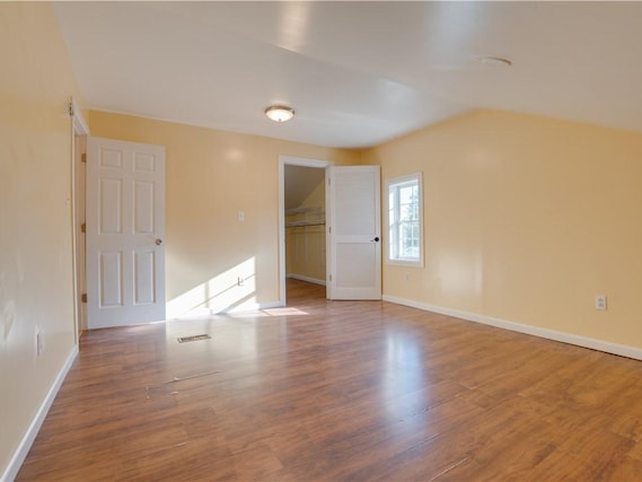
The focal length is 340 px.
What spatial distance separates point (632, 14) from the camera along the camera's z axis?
118 centimetres

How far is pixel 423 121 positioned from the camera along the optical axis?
13.1 feet

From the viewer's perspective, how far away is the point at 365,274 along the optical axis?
16.6ft

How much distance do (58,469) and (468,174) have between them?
3.98 metres

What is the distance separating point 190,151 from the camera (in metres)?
4.18

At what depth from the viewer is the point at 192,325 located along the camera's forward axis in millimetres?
3746

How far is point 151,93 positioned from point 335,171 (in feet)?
8.55

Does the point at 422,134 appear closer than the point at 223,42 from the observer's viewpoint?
No

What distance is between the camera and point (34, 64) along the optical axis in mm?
1830

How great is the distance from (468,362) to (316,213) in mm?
5017

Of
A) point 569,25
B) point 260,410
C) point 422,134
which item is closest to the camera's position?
point 569,25

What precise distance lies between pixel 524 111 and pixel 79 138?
4288mm

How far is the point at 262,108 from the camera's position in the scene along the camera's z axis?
11.8 feet

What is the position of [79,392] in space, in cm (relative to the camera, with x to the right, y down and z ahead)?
(-147, 93, 214)

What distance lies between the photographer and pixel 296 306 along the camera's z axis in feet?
15.5

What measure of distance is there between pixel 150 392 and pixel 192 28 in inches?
91.0

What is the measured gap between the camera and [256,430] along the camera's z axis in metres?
1.67

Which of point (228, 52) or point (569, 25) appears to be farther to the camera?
point (228, 52)

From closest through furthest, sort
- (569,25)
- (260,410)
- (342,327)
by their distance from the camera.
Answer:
(569,25), (260,410), (342,327)

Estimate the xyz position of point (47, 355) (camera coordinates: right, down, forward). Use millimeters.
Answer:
(-1543, 646, 1990)

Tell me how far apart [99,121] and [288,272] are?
16.6 feet

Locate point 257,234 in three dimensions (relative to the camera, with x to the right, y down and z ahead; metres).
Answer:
(-0.84, -0.09, 4.62)
